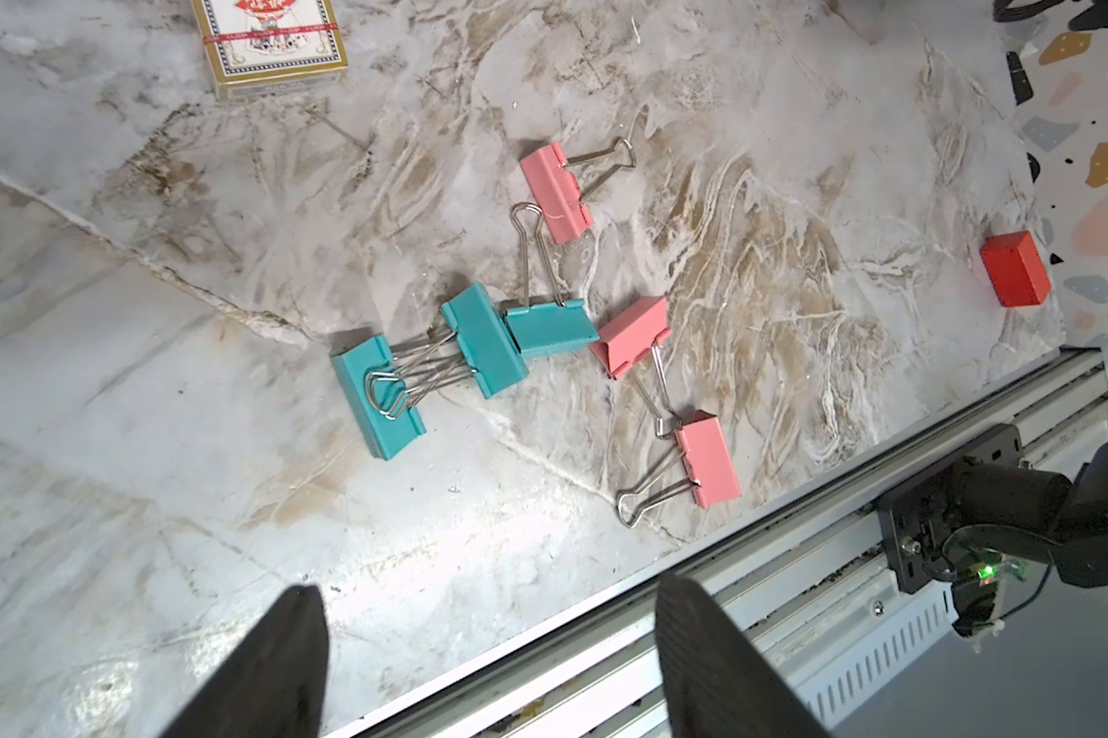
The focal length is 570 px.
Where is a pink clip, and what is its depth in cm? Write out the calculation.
Pixel: (635, 333)
Endpoints: (600, 361), (667, 305)
Size in the image = sqrt((667 - 600)^2 + (361 - 305)^2) = 87 px
Actual size: about 5.4 cm
Distance = focal length * actual size / size in the image = 570 * 5.4 / 87 = 35.4 cm
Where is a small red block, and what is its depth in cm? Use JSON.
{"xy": [1018, 273], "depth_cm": 51.1}
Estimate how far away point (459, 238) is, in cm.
30.4
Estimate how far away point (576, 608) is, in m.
0.314
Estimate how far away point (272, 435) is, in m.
0.256
